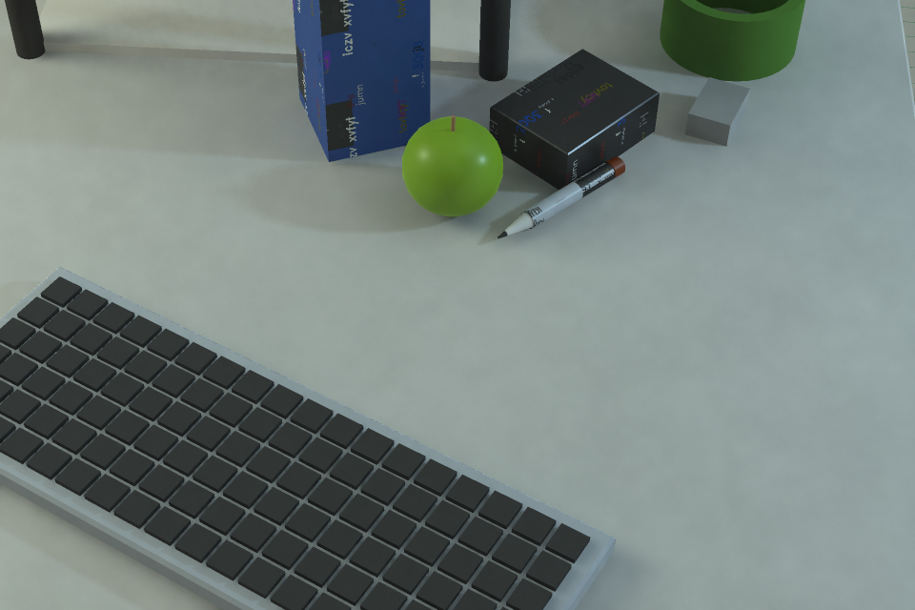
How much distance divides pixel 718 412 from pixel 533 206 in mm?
179

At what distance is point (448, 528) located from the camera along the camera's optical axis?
76.7cm

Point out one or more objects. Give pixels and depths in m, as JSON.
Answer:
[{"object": "box", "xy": [573, 118], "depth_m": 0.967}, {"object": "block", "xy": [717, 111], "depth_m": 0.998}]

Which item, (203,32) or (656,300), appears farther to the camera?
(203,32)

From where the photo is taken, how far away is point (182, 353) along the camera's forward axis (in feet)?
2.777

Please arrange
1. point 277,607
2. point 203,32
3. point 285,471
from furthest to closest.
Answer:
1. point 203,32
2. point 285,471
3. point 277,607

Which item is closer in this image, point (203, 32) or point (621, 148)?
point (621, 148)

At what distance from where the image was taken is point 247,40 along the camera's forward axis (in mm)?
1061

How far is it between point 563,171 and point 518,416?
0.184m

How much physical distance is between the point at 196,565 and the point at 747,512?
0.908 ft

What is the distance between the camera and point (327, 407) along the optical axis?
825 millimetres

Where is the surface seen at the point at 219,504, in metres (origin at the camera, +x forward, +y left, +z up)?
(0.776, 0.117, -0.099)

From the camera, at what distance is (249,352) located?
34.28 inches

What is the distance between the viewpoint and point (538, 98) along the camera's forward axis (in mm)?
980

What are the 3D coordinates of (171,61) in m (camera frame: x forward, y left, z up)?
(1.055, 0.192, 0.164)

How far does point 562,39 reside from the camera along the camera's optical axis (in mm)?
1079

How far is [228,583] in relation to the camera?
0.747 meters

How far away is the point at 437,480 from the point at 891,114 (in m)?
0.433
